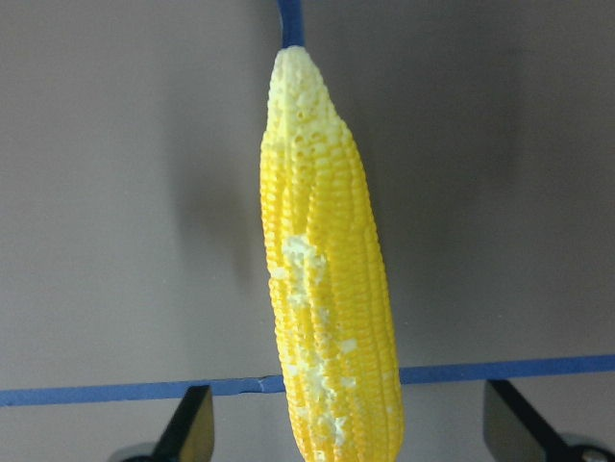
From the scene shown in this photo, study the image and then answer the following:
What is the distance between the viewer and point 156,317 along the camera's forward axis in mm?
226

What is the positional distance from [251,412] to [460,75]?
19.7 centimetres

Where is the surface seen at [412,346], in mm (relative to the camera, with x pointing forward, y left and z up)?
(227, -52, -58)

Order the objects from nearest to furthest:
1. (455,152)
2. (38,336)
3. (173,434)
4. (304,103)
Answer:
(173,434), (304,103), (455,152), (38,336)

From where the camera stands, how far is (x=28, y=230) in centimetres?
21.5

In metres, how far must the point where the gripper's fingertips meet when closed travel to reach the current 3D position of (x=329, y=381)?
0.019

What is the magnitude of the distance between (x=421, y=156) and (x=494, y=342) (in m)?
0.102

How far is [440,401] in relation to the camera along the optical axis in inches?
9.27

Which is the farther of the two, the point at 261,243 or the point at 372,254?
the point at 261,243

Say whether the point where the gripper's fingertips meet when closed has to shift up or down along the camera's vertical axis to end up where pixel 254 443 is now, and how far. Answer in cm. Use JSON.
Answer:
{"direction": "down", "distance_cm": 5.8}

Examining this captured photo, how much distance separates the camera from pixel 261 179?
0.178 metres

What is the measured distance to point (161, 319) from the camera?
0.226 m

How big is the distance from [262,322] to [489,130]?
0.462ft

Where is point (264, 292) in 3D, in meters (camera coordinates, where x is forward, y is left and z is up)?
(0.221, 0.022, -0.029)

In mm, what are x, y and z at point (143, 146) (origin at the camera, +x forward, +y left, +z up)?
(203, 76, 39)

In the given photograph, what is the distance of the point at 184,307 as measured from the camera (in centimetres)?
22.4

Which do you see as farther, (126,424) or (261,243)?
(126,424)

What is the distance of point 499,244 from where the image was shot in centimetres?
21.2

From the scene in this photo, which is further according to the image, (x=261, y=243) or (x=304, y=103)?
(x=261, y=243)

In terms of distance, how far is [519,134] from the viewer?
19.9cm

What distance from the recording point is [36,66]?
0.195 metres

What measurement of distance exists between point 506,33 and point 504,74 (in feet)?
0.055

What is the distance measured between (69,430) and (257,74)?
21.5 cm

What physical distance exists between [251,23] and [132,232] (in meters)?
0.110

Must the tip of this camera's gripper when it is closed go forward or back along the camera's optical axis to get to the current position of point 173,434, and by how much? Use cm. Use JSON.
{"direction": "back", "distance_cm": 4.5}

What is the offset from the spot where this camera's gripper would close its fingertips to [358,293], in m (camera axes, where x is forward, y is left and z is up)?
(0.014, -0.007, 0.034)

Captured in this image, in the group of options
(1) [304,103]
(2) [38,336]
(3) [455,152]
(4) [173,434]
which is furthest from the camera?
(2) [38,336]
